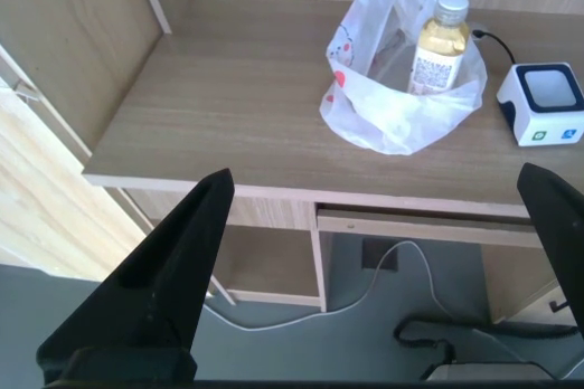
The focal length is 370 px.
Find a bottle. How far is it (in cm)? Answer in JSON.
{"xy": [443, 41], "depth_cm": 45.2}
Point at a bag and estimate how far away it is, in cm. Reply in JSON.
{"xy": [391, 121], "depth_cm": 47.5}
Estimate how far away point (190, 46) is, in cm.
65.8
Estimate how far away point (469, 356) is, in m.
1.025
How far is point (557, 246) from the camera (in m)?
0.104
